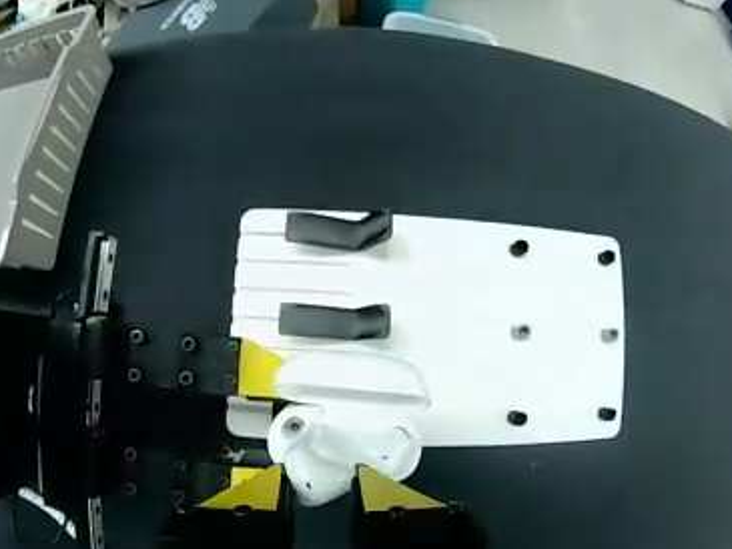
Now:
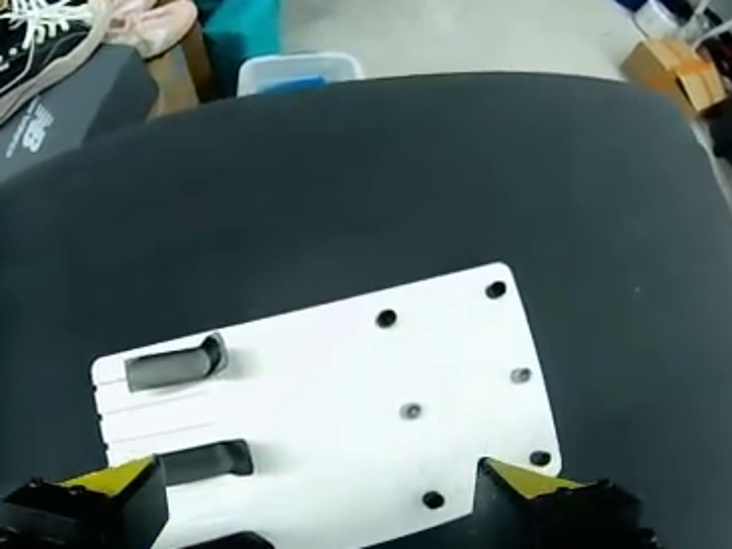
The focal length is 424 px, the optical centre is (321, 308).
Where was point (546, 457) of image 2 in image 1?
[611, 415]
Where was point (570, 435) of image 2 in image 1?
[633, 403]
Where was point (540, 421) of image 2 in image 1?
[614, 381]
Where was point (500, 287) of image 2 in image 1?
[610, 256]
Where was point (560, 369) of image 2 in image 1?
[638, 345]
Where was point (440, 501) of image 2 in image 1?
[522, 421]
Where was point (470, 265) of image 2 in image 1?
[589, 231]
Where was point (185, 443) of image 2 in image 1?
[317, 302]
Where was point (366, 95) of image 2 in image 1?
[532, 66]
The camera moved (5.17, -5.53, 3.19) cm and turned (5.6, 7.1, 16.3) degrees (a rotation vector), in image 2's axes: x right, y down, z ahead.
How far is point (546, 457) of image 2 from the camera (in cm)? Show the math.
In image 1: (611, 415)
Lens distortion: too large to triangulate
Depth ≈ 24.5 cm
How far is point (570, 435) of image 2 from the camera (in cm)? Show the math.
In image 1: (633, 403)
Lens distortion: too large to triangulate
Depth ≈ 26.1 cm
